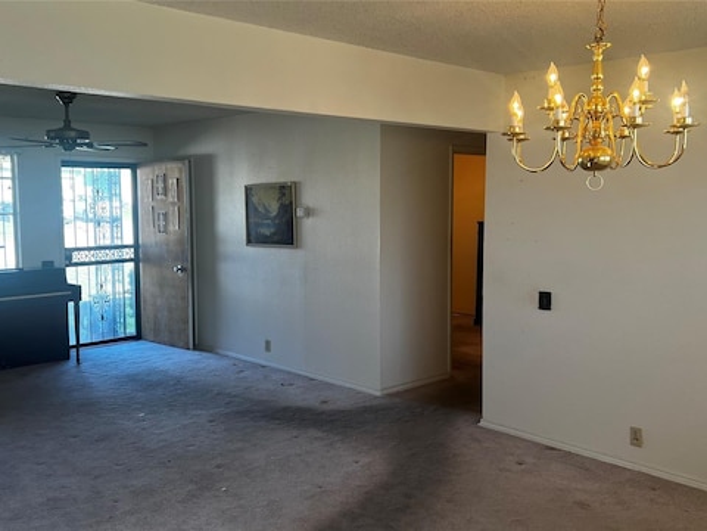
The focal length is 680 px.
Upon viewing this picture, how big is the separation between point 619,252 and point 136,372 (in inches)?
171

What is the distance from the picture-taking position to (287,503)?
3.60m

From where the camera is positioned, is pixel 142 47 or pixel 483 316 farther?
pixel 483 316

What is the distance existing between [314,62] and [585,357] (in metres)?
2.41

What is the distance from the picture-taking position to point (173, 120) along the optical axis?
715cm

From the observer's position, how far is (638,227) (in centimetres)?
395

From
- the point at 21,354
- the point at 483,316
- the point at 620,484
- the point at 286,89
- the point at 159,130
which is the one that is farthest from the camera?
the point at 159,130

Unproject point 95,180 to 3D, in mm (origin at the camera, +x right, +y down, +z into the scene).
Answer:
(-2905, -952, 7567)

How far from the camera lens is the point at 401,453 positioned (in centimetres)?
431

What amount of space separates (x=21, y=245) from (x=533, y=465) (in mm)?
5462

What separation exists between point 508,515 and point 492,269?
1717 mm

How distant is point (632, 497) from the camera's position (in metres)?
3.67

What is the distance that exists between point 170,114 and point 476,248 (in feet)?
14.5

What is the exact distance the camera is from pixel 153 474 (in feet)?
13.0

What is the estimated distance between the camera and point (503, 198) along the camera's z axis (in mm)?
4572

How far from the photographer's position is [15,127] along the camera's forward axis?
679 centimetres

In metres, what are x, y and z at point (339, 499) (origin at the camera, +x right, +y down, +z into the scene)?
(-0.08, 1.25, 3.66)

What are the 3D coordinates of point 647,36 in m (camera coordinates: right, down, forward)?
(1.41, -1.10, 3.33)

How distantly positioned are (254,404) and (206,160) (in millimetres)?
2941

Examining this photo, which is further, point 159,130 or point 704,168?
point 159,130

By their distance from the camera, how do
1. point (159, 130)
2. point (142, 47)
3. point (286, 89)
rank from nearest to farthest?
point (142, 47)
point (286, 89)
point (159, 130)

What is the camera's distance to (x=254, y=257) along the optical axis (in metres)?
6.63

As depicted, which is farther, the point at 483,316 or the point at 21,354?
the point at 21,354
